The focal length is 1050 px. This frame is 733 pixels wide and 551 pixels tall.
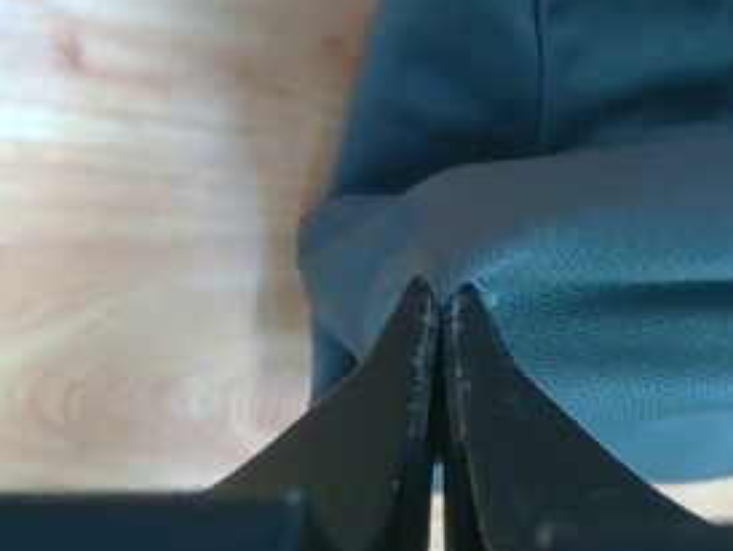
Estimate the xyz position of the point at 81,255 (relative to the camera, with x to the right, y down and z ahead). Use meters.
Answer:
(-0.069, -0.005, 0.261)

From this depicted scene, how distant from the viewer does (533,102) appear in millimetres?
249

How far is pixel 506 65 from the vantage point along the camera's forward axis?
24.2 centimetres

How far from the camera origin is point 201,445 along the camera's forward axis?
0.298 m

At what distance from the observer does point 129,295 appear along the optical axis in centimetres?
27.0

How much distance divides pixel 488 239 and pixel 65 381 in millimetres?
157

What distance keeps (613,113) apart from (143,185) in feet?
0.387

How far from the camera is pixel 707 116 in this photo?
0.881ft

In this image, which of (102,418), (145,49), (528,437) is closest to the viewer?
(528,437)

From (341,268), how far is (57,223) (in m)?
0.077

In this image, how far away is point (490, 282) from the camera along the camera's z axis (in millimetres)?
158

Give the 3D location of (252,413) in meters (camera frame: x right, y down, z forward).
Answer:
(-0.031, 0.037, 0.297)

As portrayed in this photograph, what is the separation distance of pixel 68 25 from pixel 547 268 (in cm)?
12.9

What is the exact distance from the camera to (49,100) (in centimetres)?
24.0

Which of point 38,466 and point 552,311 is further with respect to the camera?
point 38,466

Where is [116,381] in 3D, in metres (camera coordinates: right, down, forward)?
(-0.065, 0.027, 0.281)

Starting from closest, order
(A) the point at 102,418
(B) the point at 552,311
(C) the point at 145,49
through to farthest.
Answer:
1. (B) the point at 552,311
2. (C) the point at 145,49
3. (A) the point at 102,418

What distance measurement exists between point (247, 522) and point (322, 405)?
0.067m

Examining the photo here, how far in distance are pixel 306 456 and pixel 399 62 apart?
6.47 inches

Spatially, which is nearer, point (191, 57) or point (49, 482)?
point (191, 57)

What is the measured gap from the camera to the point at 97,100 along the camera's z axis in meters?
0.242

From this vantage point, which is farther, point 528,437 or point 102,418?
point 102,418

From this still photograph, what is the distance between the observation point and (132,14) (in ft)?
0.768
